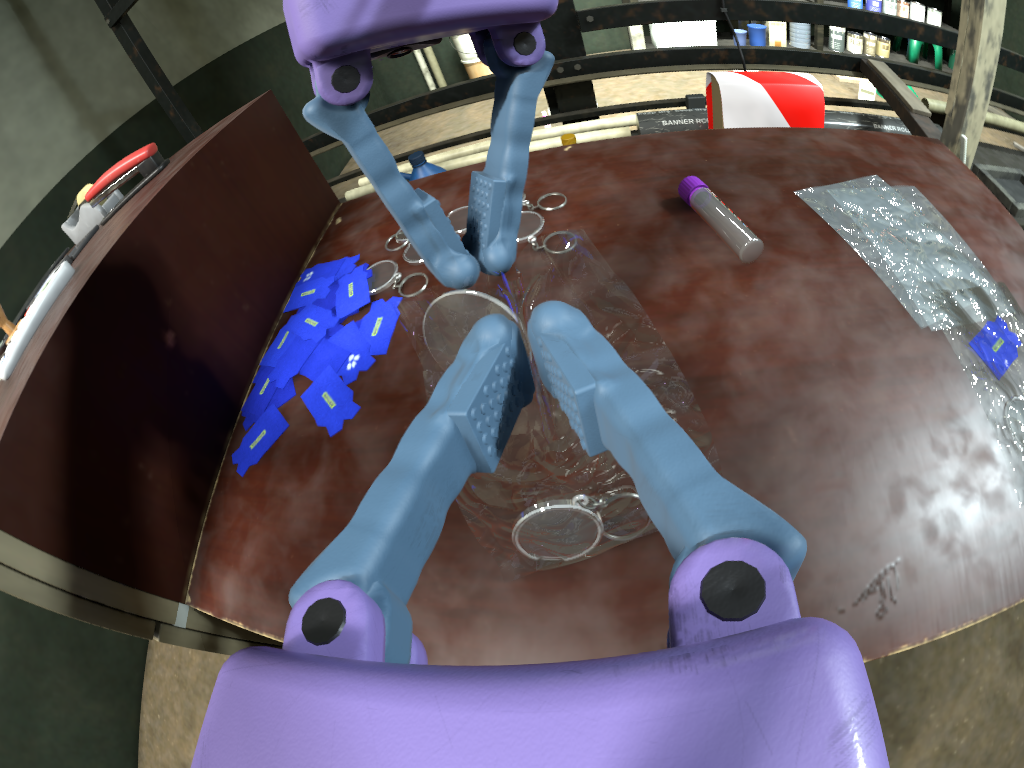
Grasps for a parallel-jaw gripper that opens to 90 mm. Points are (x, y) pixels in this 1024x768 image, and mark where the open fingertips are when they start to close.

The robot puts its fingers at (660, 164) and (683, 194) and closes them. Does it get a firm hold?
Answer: No

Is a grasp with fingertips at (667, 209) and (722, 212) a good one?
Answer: No

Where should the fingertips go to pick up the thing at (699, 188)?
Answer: [[668, 199], [721, 202]]

